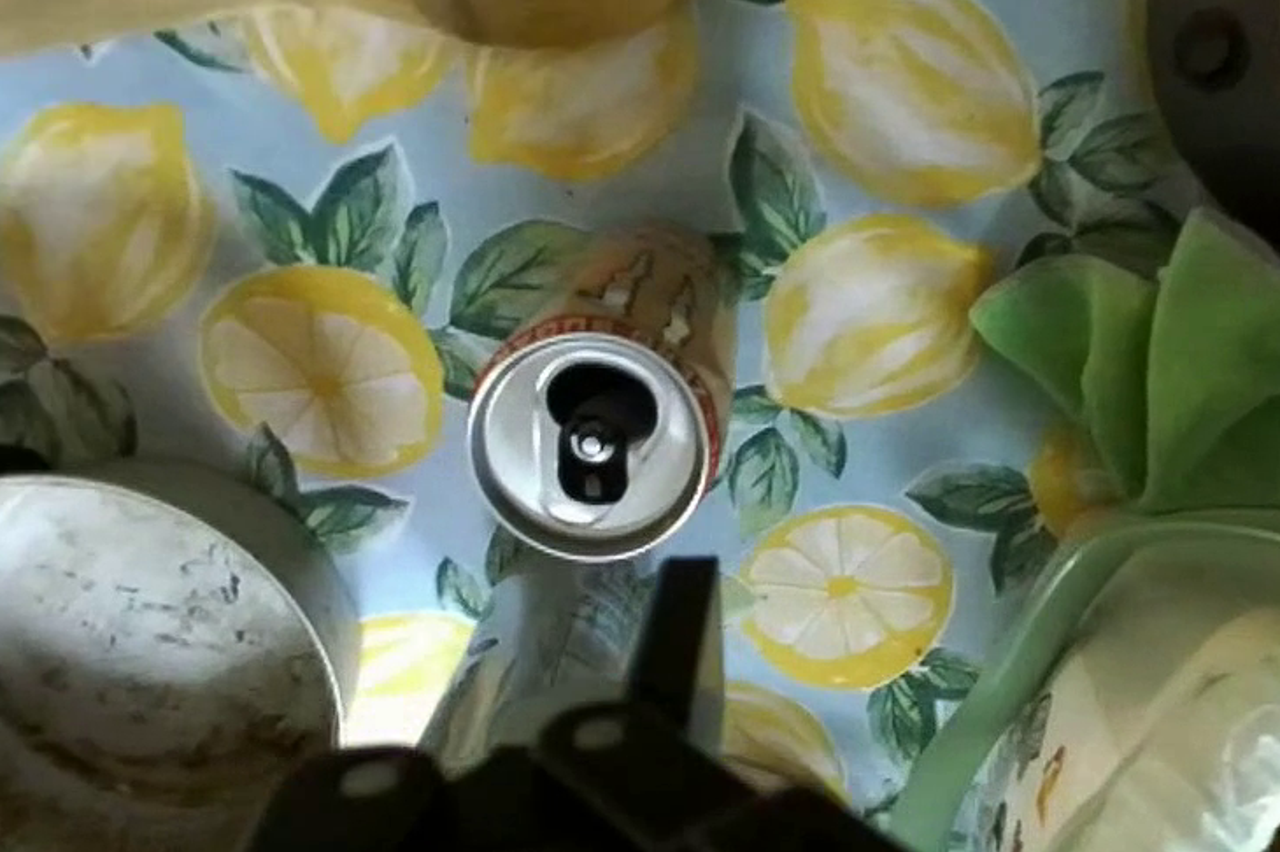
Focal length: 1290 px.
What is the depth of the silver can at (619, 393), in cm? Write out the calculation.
True span: about 5.5 cm
Opposite edges: (481, 381), (729, 403)
Span in the image = sqrt((729 - 481)^2 + (403 - 381)^2) = 249 px
Distance from the camera = focal length * true span / span in the image = 1290 * 5.5 / 249 = 28.5 cm
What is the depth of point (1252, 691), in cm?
26.2
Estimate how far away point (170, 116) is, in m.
0.407
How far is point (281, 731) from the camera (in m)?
0.474
